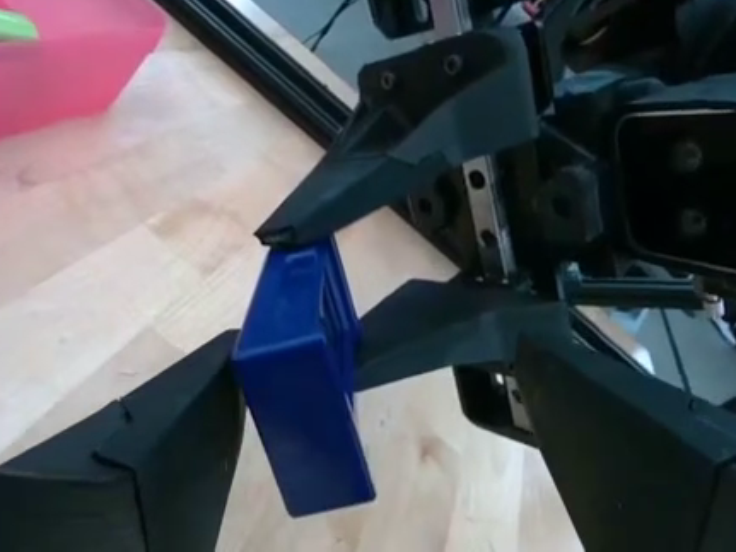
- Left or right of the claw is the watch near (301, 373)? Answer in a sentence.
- The watch near (301, 373) lies to the gripper's left.
